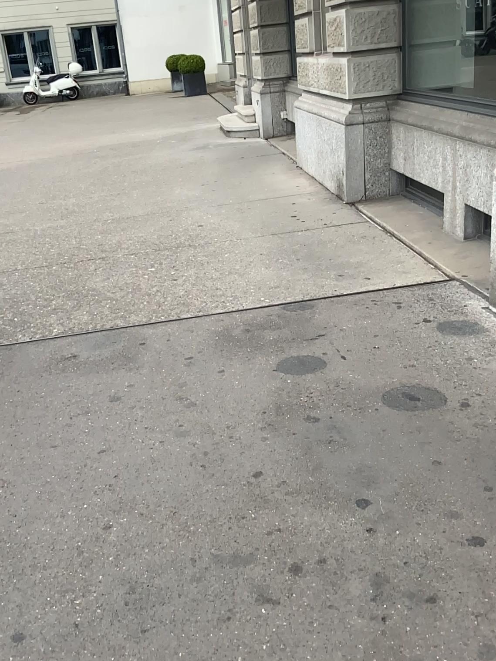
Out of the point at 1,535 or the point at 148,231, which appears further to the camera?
the point at 148,231

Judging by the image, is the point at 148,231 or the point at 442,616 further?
the point at 148,231

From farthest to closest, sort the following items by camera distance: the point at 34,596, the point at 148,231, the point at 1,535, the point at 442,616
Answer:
the point at 148,231
the point at 1,535
the point at 34,596
the point at 442,616

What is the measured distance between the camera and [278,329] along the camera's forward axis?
3.02 m

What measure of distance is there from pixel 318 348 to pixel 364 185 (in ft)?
8.23

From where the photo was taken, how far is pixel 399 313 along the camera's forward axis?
3064 millimetres

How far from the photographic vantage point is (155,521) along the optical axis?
178cm

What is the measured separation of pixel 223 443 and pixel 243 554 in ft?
1.74

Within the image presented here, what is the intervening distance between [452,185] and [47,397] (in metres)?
2.62

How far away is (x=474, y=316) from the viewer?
2943mm

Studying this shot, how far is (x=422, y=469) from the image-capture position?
1884 millimetres

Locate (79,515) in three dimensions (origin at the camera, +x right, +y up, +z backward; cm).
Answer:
(-44, -48, -183)

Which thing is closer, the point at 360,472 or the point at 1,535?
the point at 1,535

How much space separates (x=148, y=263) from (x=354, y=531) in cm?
278

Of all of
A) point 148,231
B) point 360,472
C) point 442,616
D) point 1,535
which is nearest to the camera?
point 442,616

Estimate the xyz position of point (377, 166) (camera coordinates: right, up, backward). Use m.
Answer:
(0.92, 1.17, -4.92)

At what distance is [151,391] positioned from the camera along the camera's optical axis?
255cm

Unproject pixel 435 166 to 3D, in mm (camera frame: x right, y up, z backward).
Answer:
(1169, 1024, -4307)

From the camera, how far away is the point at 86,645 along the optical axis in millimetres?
1410

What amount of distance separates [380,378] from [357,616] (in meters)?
1.13

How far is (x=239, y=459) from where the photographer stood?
203 centimetres

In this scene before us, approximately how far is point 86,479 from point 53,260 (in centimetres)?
273

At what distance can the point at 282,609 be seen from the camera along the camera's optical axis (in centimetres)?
146
